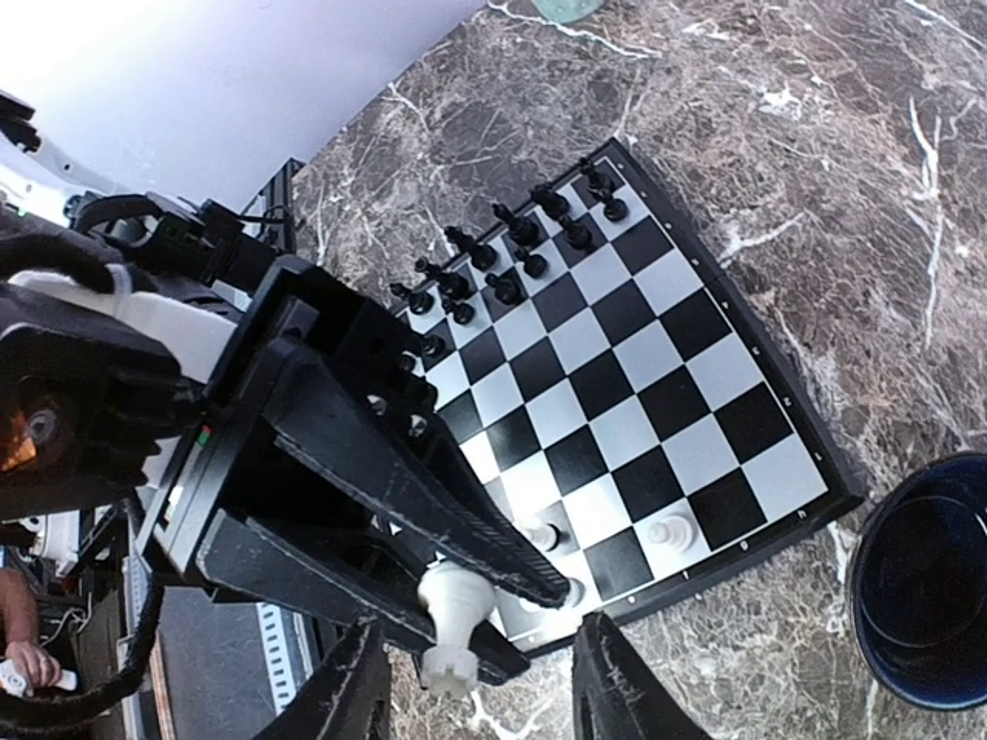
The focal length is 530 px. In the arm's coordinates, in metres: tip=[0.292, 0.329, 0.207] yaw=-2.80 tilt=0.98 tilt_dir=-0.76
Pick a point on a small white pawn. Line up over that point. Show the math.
Small white pawn: pixel (673, 532)
Spot straight below the gripper: (687, 591)
Gap right in the image ~ -0.004 m
Gap up in the image ~ 0.030 m
Image right, in the arm's axes = (cos(yaw), sin(yaw)) = (cos(-2.80), sin(-2.80)) = (-0.942, -0.335)
Image up, in the arm's axes = (-sin(yaw), cos(yaw)) = (0.335, -0.942)
Move = gap right * image right + gap up * image up = -0.004 * (-0.942, -0.335) + 0.030 * (0.335, -0.942) = (0.014, -0.027) m
New position = tip + move = (0.292, 0.329) + (0.014, -0.027) = (0.306, 0.302) m
Distance to move = sqrt(0.014**2 + (-0.027)**2) = 0.030 m
Already lined up (within 0.02 m)? 0.030 >= 0.02, so no
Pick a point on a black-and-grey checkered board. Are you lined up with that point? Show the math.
Black-and-grey checkered board: pixel (619, 401)
Spot straight below the gripper: (687, 591)
Gap right in the image ~ -0.030 m
Gap up in the image ~ 0.105 m
Image right, in the arm's axes = (cos(yaw), sin(yaw)) = (cos(-2.80), sin(-2.80)) = (-0.942, -0.335)
Image up, in the arm's axes = (-sin(yaw), cos(yaw)) = (0.335, -0.942)
Move = gap right * image right + gap up * image up = -0.030 * (-0.942, -0.335) + 0.105 * (0.335, -0.942) = (0.063, -0.089) m
New position = tip + move = (0.292, 0.329) + (0.063, -0.089) = (0.355, 0.240) m
Distance to move = sqrt(0.063**2 + (-0.089)**2) = 0.109 m
Lined up (within 0.02 m)? 0.109 >= 0.02, so no
